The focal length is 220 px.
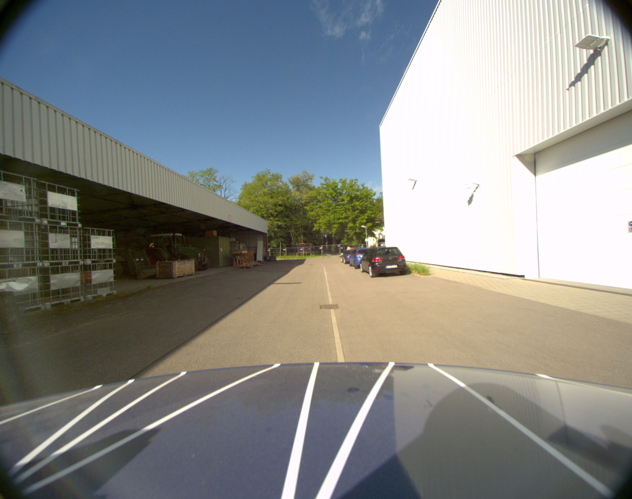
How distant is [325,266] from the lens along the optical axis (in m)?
21.3

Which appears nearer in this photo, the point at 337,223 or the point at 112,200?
the point at 112,200

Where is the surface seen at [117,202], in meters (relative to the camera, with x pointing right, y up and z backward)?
(-13.01, 3.21, -14.48)

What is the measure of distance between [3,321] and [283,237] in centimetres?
3930

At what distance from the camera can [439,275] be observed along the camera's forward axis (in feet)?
35.6

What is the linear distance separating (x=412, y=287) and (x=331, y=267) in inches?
443

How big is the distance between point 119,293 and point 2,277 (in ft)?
9.77

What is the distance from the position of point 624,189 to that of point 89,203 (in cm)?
2348

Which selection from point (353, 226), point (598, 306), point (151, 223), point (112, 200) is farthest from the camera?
point (353, 226)

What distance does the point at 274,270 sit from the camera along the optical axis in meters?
17.8

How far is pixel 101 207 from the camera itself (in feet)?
50.0

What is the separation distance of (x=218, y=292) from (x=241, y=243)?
20.5 metres

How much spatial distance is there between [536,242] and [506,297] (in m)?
3.30

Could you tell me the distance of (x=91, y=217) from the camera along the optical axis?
51.3 feet

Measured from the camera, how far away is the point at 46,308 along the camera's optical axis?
20.2 feet

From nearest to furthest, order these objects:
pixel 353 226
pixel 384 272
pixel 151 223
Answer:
pixel 384 272
pixel 151 223
pixel 353 226

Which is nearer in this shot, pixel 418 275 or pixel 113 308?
pixel 113 308

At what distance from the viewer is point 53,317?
18.9 ft

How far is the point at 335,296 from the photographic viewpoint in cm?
805

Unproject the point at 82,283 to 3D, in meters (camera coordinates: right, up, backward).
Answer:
(-7.25, -0.99, -6.87)

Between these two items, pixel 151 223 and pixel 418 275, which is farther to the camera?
pixel 151 223

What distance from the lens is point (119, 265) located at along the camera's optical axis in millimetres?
12479

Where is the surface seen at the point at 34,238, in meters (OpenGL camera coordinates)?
(-7.37, 0.35, -5.79)
